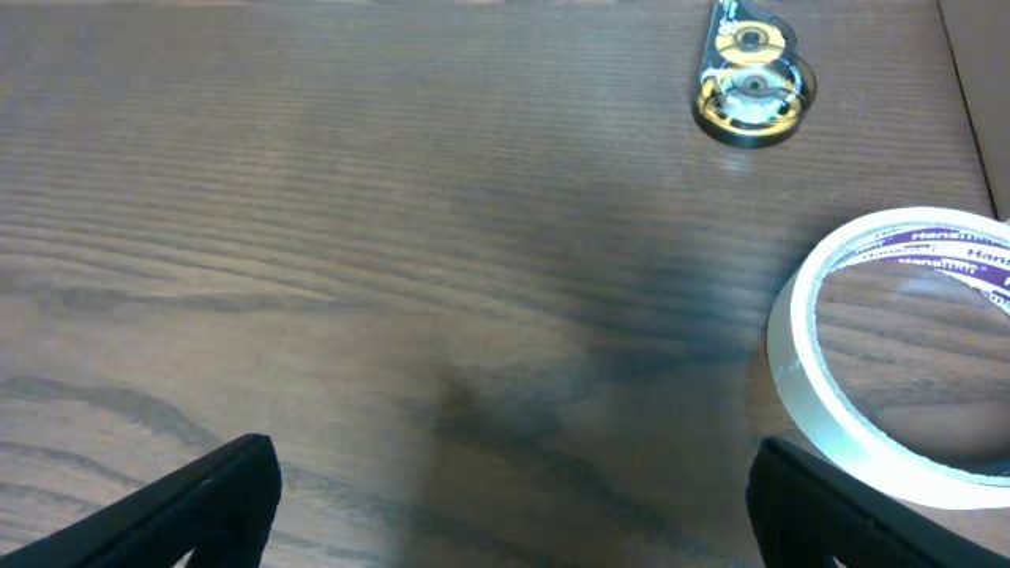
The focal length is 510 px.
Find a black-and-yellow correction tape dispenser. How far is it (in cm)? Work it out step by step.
Pixel: (755, 78)
Endpoints: (701, 64), (815, 91)
Size in the image = √((815 − 701)² + (91 − 64)²) = 117 px
Actual size ≈ 4.8 cm
Depth = focal length × actual size / size in the image = 510 × 4.8 / 117 = 20.9 cm
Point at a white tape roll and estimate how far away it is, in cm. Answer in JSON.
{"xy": [952, 242], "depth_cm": 16.8}
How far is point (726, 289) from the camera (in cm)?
18.8
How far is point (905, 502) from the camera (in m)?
0.15
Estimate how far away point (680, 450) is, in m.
0.17
